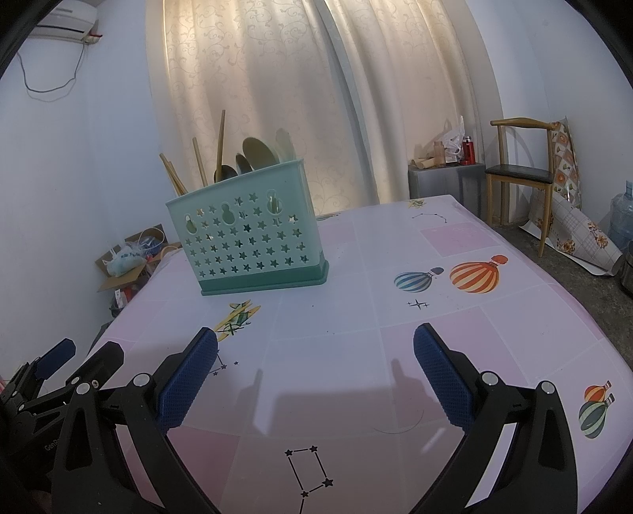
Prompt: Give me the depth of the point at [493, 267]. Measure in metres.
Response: 0.2m

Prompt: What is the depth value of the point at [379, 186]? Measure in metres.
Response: 1.4m

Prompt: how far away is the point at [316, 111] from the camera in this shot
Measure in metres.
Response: 1.2m

